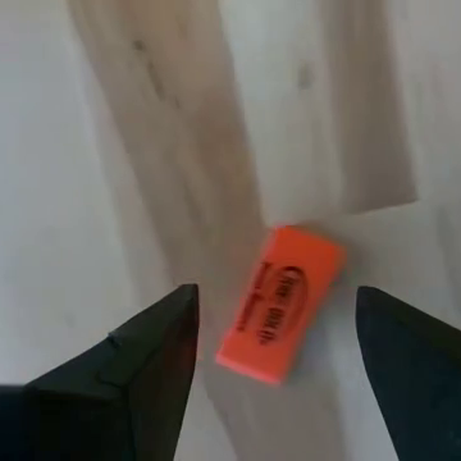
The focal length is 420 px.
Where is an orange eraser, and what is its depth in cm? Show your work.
Pixel: (281, 305)
Edge pixels: (251, 377), (313, 232)
Size in the image = √((313 - 251)² + (377 - 232)²) = 158 px
True size ≈ 4.7 cm
Distance from the camera = focal length × true size / size in the image = 420 × 4.7 / 158 = 12.5 cm
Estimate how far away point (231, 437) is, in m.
0.134
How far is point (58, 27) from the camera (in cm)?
12.1
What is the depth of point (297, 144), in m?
0.119
